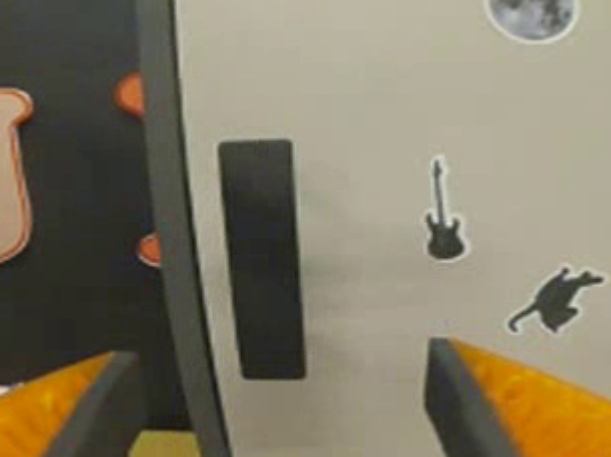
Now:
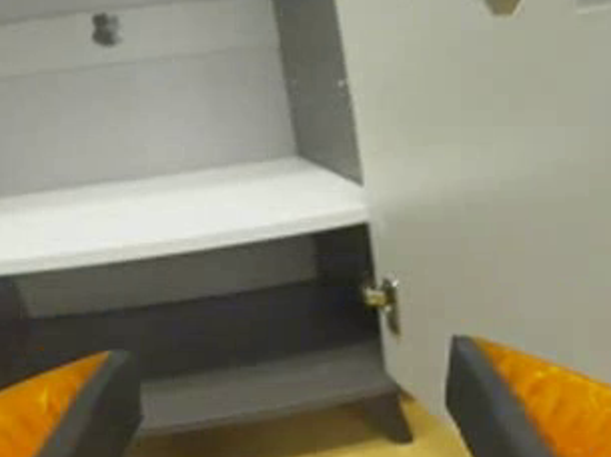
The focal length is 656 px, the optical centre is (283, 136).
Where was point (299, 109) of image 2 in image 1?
hidden
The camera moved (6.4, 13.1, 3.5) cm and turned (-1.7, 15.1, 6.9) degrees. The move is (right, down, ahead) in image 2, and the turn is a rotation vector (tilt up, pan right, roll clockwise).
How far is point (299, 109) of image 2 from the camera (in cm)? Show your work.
In image 1: hidden, so can't triangulate
Depth by eye ≈ 78.6 cm
